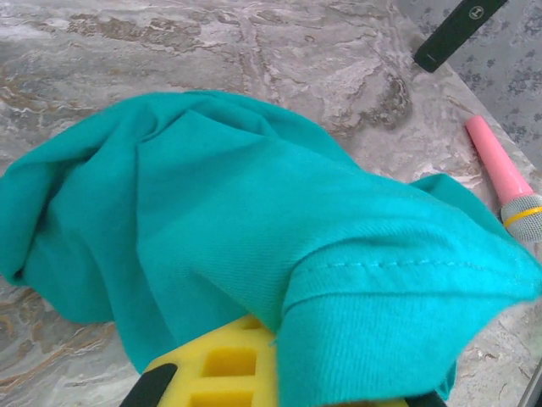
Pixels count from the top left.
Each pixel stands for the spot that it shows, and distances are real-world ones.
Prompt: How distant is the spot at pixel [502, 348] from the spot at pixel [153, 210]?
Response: 35.5 centimetres

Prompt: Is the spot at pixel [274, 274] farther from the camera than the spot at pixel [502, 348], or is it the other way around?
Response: The spot at pixel [502, 348]

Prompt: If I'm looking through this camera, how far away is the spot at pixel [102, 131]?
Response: 16.7 centimetres

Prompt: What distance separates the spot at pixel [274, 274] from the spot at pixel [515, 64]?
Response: 63.2 centimetres

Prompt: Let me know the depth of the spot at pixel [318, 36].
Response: 41.9 centimetres

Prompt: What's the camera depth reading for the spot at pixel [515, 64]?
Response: 52.1 centimetres

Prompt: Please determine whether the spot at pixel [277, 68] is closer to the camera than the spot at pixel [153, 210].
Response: No

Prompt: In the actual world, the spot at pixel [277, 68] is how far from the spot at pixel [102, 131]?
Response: 24.6 centimetres

